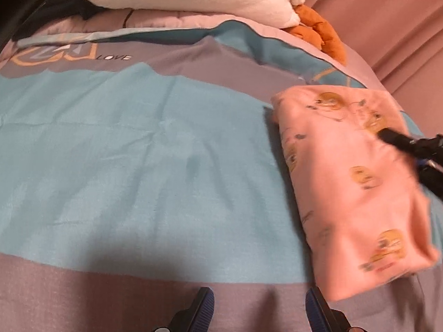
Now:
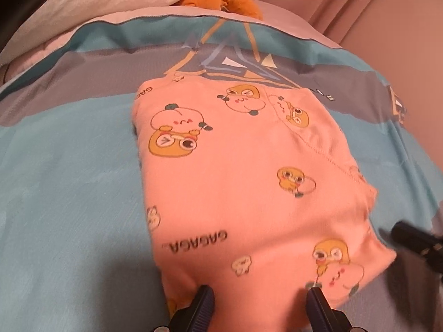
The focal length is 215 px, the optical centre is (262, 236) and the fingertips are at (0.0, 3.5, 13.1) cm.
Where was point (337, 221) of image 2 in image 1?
[398, 216]
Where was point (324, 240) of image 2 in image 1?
[389, 230]
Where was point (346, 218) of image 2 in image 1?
[405, 215]
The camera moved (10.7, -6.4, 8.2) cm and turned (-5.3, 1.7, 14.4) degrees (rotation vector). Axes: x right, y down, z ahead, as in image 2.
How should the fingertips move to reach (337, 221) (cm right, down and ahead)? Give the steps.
In image 1: (398, 216)
Lens distortion: too large to triangulate
Estimated depth ≈ 14.4 cm
Right of the camera ≈ 5.3 cm
Down from the camera ≈ -1.1 cm
From the fingertips = (right, down, depth) - fingertips = (5.3, -1.1, 14.4) - (0.0, 3.5, 13.1) = (5.3, -4.6, 1.3) cm
Between the fingers? no
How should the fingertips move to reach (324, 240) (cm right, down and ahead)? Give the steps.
In image 1: (389, 230)
Lens distortion: too large to triangulate
Estimated depth ≈ 13.9 cm
Right of the camera ≈ 4.2 cm
Down from the camera ≈ 0.3 cm
From the fingertips = (right, down, depth) - fingertips = (4.2, 0.3, 13.9) - (0.0, 3.5, 13.1) = (4.2, -3.2, 0.8) cm
Between the fingers? no
